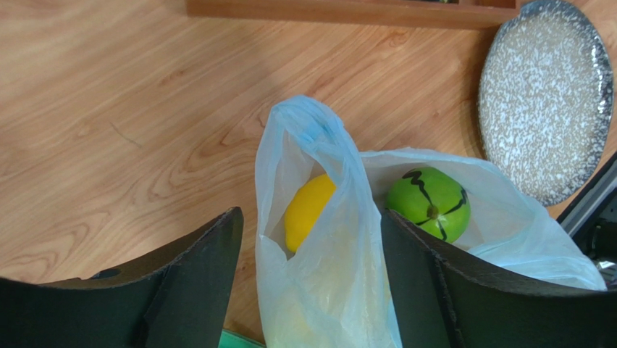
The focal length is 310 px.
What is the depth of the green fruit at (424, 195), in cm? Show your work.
Physical size: about 7.4 cm
Opposite edges: (398, 180), (468, 222)
Apparent size = sqrt((468 - 398)^2 + (222 - 180)^2) = 82 px
Depth = focal length * physical size / apparent size = 310 * 7.4 / 82 = 28.0 cm
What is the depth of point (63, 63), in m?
0.234
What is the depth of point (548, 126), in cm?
43.4
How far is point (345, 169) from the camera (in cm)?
15.0
